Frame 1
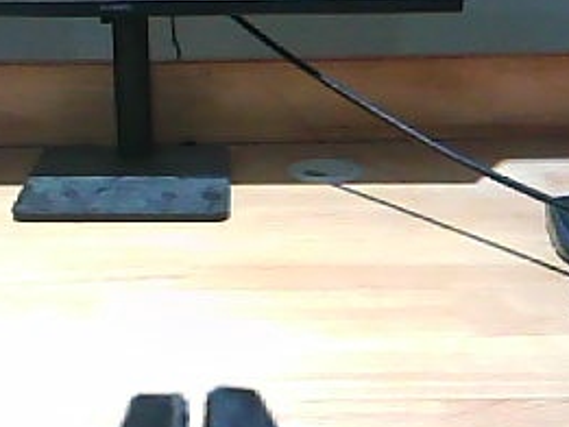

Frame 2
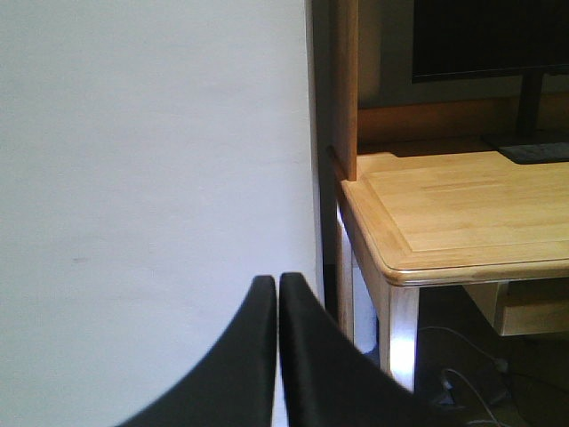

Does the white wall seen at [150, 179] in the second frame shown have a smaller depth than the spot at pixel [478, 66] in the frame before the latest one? yes
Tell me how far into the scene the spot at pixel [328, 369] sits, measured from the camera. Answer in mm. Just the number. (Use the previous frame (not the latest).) 616
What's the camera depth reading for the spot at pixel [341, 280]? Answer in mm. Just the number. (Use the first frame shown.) 729
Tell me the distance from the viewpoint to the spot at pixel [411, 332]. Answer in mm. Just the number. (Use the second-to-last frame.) 661
